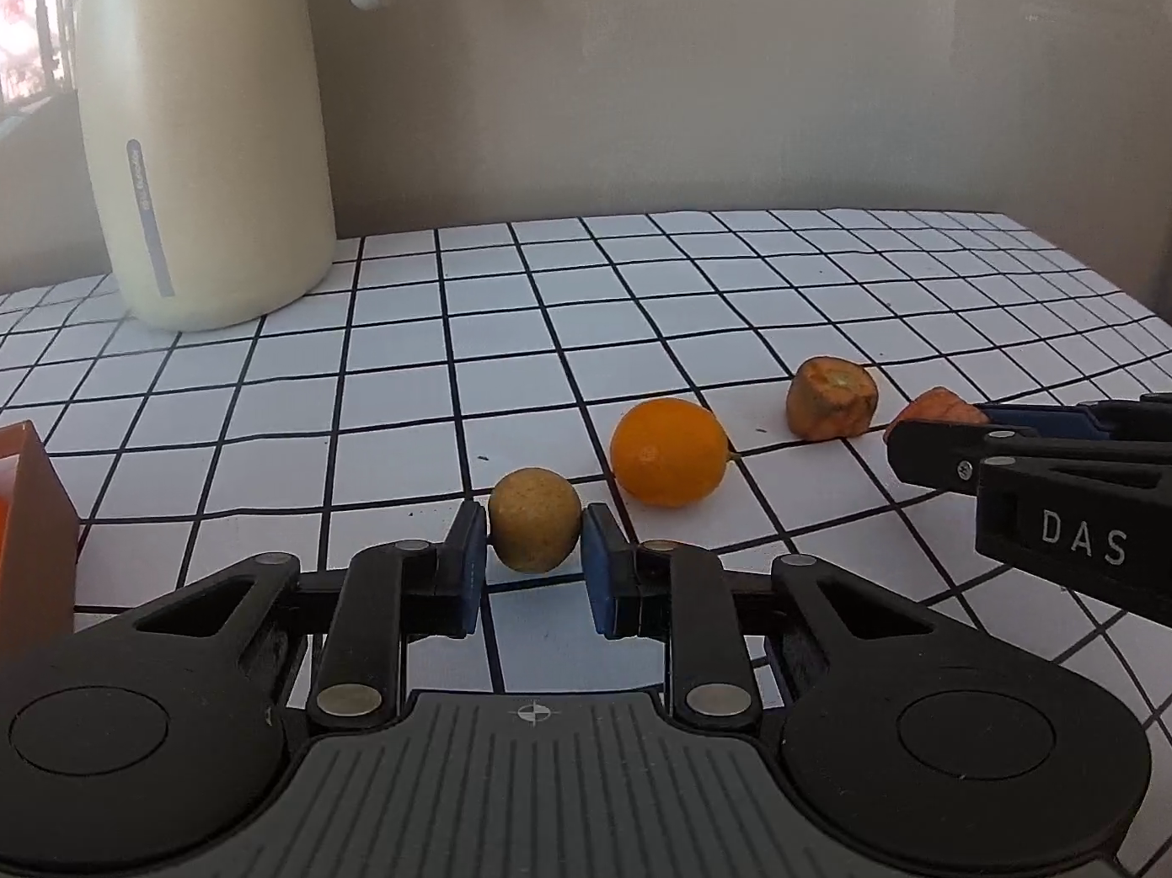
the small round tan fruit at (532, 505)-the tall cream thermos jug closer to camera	the small round tan fruit
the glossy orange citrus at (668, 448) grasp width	0.036 m
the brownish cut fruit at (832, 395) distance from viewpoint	0.207 m
